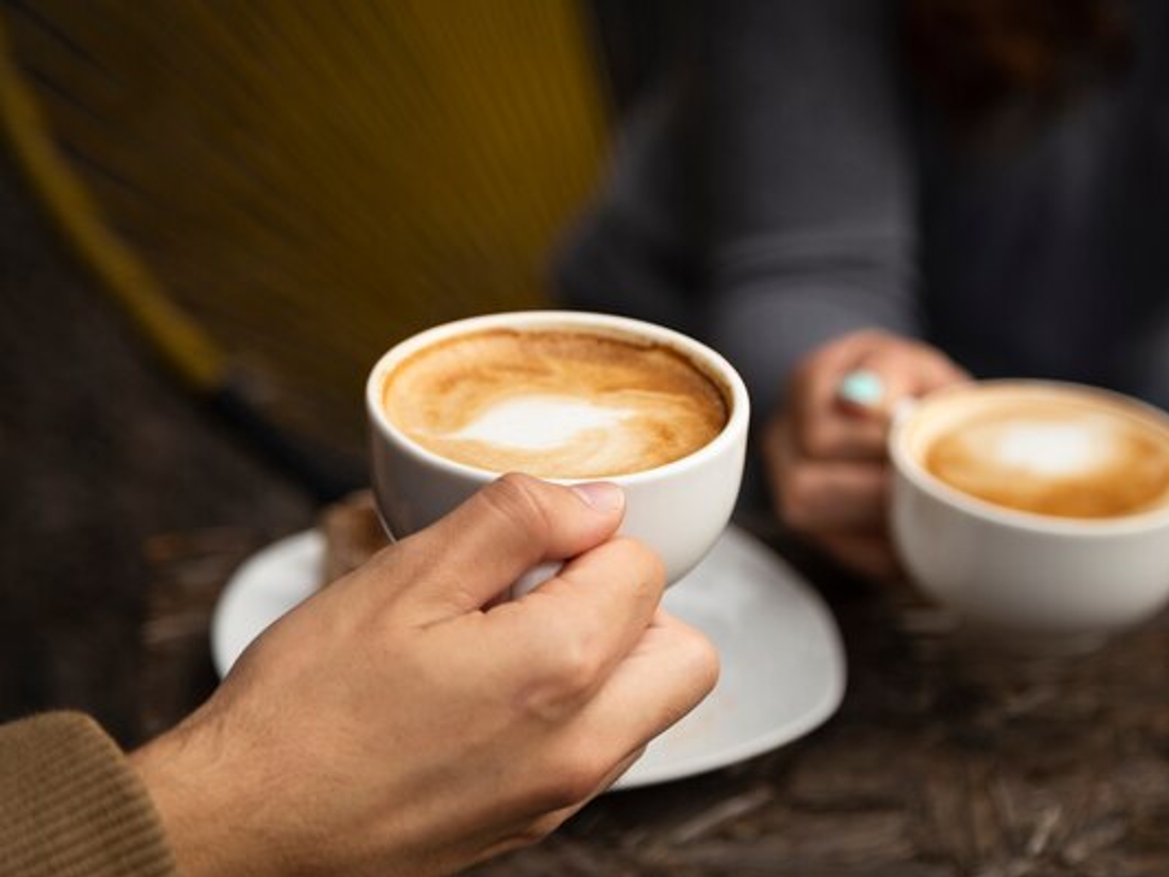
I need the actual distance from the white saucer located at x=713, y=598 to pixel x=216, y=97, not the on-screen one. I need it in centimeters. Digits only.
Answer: 38.3
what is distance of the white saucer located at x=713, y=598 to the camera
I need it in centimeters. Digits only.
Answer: 59.6
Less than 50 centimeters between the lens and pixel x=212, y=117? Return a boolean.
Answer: False
